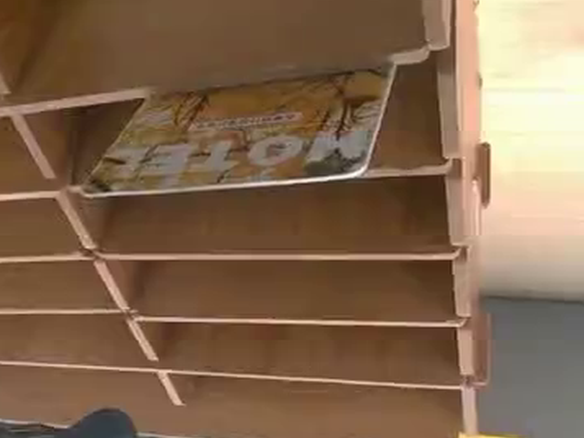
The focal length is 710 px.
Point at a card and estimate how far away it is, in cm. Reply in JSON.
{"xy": [241, 134], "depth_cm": 12.3}
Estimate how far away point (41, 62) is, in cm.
15.8
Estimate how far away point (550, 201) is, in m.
0.315
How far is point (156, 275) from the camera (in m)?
0.208
